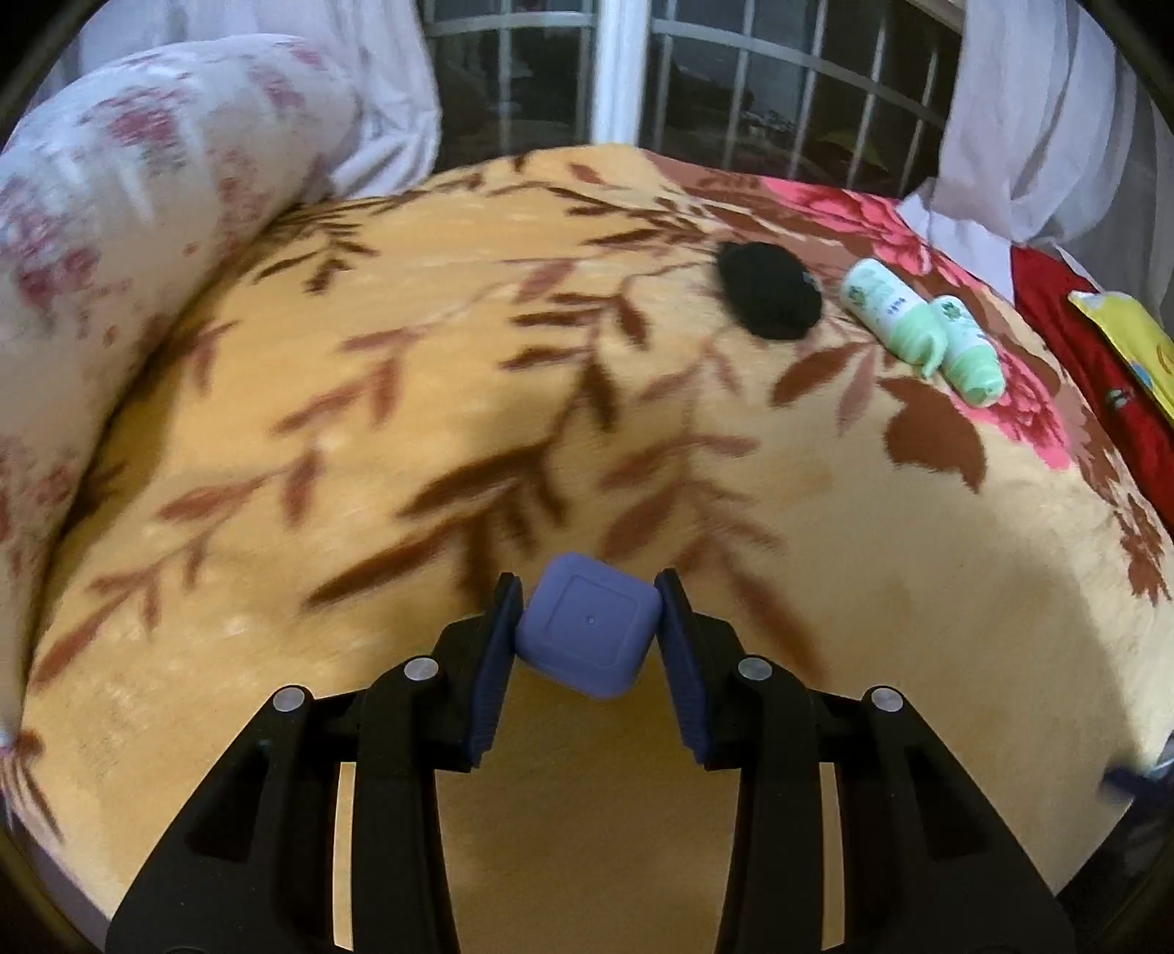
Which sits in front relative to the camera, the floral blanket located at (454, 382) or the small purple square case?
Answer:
the small purple square case
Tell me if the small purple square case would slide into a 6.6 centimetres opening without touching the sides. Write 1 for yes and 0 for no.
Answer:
1
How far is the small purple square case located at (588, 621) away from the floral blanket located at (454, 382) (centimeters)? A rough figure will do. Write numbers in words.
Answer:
fourteen centimetres
